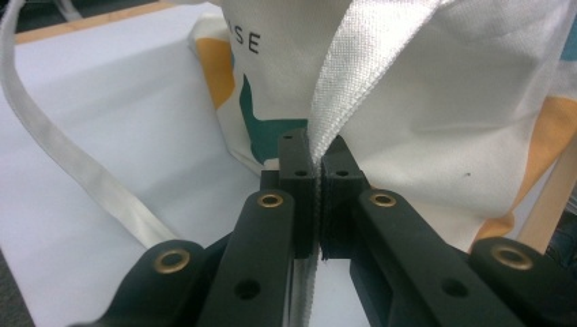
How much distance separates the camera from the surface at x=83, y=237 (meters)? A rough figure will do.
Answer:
0.22 meters
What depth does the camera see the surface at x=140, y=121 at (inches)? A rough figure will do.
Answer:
11 inches
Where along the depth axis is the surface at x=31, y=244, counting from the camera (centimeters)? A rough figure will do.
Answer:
21 centimeters
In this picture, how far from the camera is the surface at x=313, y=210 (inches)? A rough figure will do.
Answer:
4 inches
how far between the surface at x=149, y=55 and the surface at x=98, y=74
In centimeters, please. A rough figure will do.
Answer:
6 centimeters
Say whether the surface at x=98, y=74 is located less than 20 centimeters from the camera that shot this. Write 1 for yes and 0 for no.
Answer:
0
